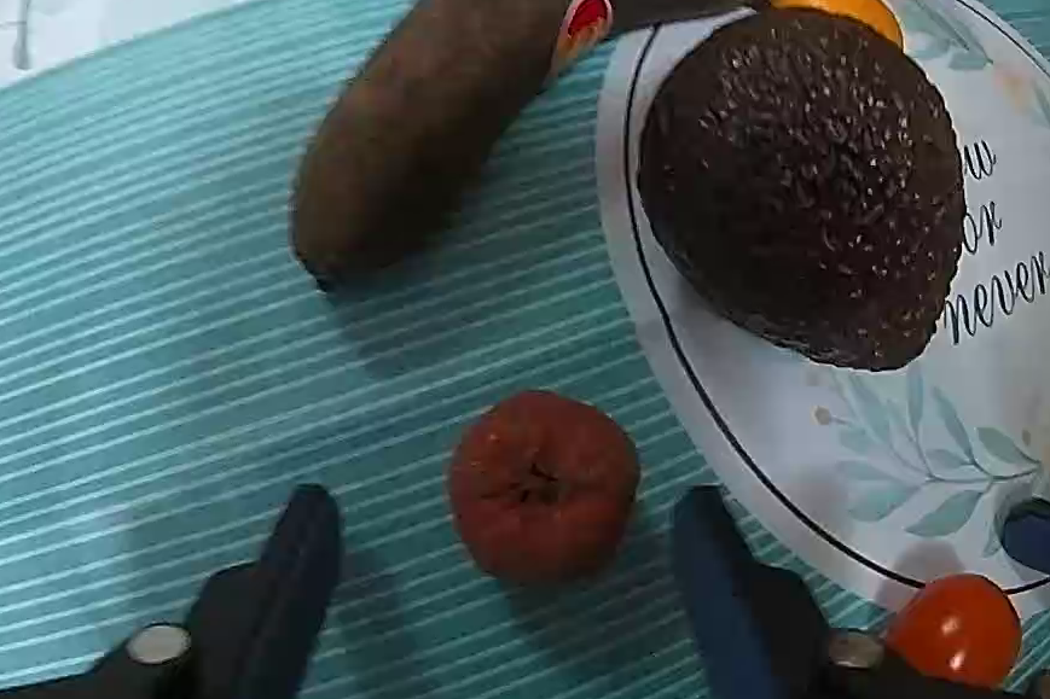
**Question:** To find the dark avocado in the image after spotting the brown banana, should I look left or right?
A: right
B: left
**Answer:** A

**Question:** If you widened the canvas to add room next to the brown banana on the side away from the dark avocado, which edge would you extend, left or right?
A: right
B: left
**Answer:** B

